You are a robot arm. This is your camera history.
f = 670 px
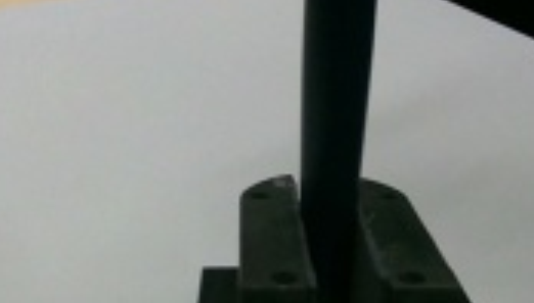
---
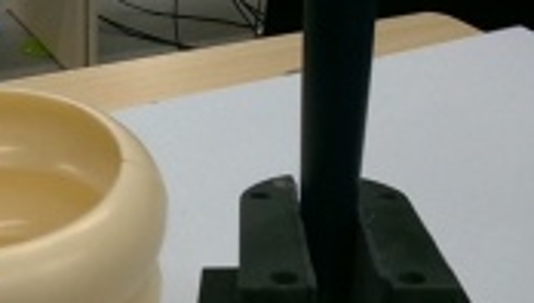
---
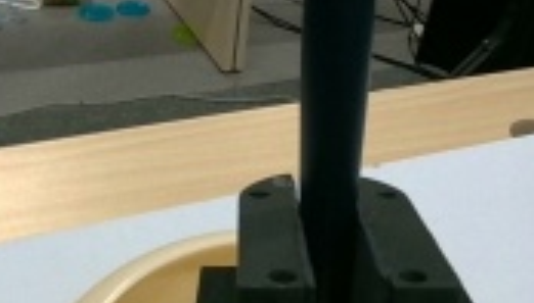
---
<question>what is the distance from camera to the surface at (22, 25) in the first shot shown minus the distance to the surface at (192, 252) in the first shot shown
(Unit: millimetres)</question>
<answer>139 millimetres</answer>
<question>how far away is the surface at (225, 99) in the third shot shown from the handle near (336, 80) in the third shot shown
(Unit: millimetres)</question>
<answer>1574 millimetres</answer>
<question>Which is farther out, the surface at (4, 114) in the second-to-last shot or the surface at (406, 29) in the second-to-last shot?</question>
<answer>the surface at (406, 29) in the second-to-last shot</answer>
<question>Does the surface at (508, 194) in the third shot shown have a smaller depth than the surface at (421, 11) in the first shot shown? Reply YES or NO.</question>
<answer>YES</answer>
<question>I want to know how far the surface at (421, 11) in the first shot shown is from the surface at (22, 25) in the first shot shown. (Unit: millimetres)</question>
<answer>315 millimetres</answer>
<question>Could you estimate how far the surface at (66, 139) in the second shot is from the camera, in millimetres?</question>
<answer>220 millimetres</answer>
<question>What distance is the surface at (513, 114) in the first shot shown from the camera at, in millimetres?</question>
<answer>425 millimetres</answer>
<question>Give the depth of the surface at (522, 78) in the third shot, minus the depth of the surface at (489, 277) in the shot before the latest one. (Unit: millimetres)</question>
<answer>181 millimetres</answer>
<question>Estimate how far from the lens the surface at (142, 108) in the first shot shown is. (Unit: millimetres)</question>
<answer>356 millimetres</answer>
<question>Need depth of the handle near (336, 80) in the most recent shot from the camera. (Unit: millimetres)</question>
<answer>89 millimetres</answer>
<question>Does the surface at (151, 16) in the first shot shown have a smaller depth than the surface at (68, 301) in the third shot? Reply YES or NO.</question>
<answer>NO</answer>
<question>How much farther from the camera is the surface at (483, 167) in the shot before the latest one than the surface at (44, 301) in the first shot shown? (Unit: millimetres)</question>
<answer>177 millimetres</answer>
